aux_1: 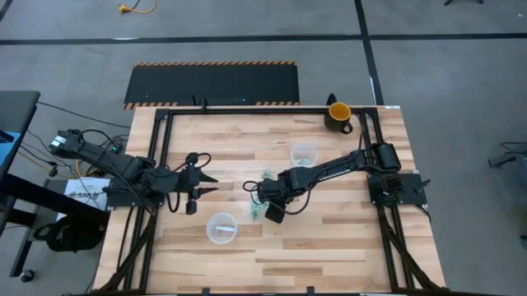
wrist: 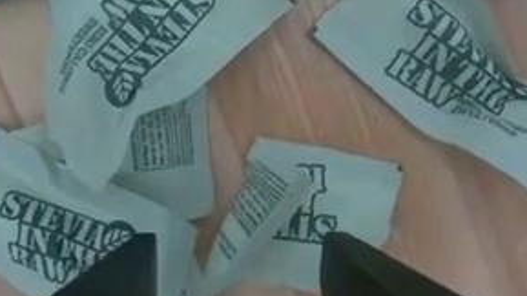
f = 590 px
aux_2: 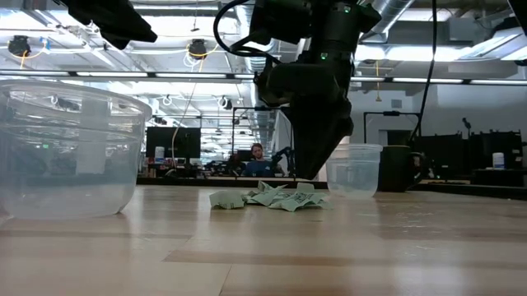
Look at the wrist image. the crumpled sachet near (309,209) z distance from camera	138 millimeters
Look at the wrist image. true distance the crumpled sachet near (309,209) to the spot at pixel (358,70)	33 millimeters
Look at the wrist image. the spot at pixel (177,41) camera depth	131 millimeters
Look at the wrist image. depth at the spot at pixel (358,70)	136 millimeters
